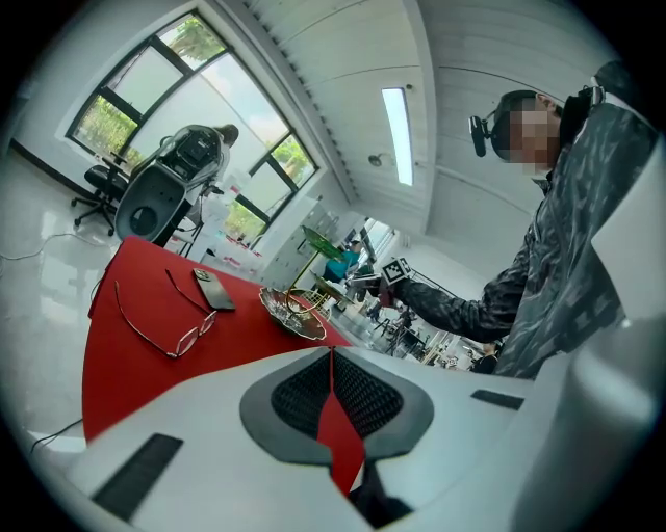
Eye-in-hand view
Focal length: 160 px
Prompt: Farther one, the spot at pixel [313, 327] or the spot at pixel [232, 156]?
Response: The spot at pixel [232, 156].

Prompt: Farther one, the spot at pixel [402, 131] or the spot at pixel [329, 145]?
Response: The spot at pixel [329, 145].

Prompt: Farther one, the spot at pixel [445, 215] or the spot at pixel [216, 344]?
Response: The spot at pixel [445, 215].

